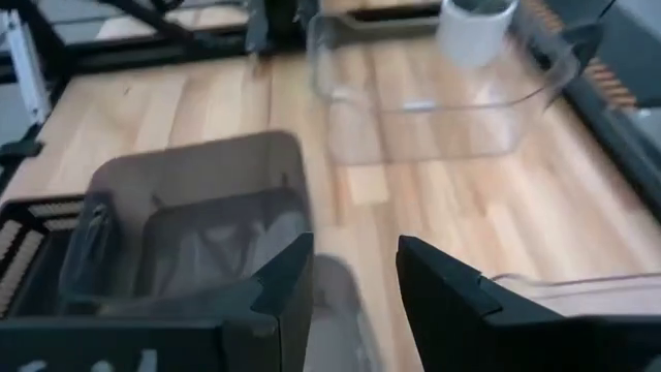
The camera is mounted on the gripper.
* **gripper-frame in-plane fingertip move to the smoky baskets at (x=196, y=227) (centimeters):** left 15.4 / down 11.2
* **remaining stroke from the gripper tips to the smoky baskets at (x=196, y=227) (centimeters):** 23.0
